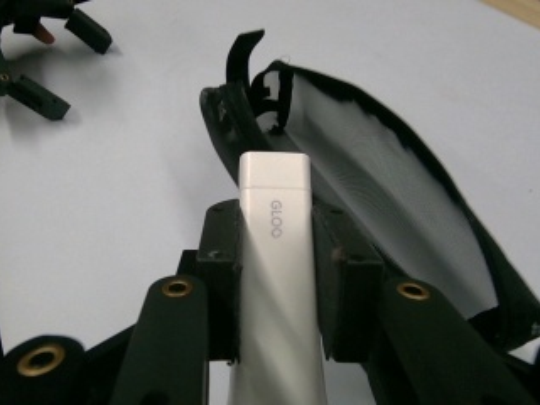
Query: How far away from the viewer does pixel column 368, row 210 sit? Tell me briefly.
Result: Close to 23.3 centimetres.
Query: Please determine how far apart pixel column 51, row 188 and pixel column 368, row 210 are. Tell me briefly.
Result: Around 22.2 centimetres, point to point.
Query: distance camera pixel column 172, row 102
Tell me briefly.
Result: Maybe 31.0 centimetres.
